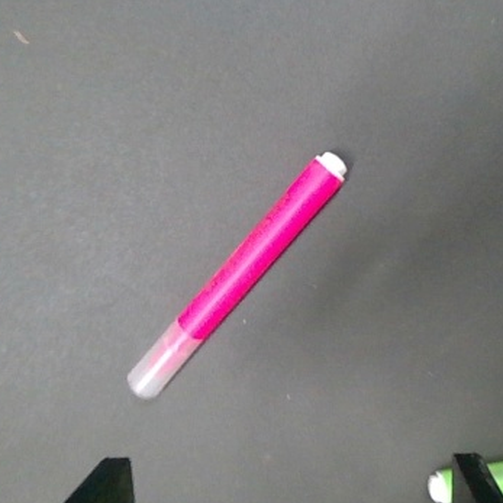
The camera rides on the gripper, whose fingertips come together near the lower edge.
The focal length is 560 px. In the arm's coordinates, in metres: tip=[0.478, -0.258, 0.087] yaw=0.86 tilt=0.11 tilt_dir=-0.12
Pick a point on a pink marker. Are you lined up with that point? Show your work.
Pink marker: at (321, 180)
Spot straight below the gripper: (295, 376)
Offset right in the picture ≈ 0.014 m
Offset up in the picture ≈ 0.090 m
Picture right, in the arm's axes = (cos(yaw), sin(yaw)) = (cos(0.86), sin(0.86)) = (0.652, 0.758)
Picture up, in the arm's axes = (-sin(yaw), cos(yaw)) = (-0.758, 0.652)
Move = offset right * picture right + offset up * picture up = 0.014 * (0.652, 0.758) + 0.090 * (-0.758, 0.652) = (-0.059, 0.069) m
Goal = tip + move = (0.478, -0.258) + (-0.059, 0.069) = (0.419, -0.189) m
Distance to move = sqrt((-0.059)^2 + 0.069^2) = 0.091 m
Lined up (within 0.02 m)? 0.091 >= 0.02, so no
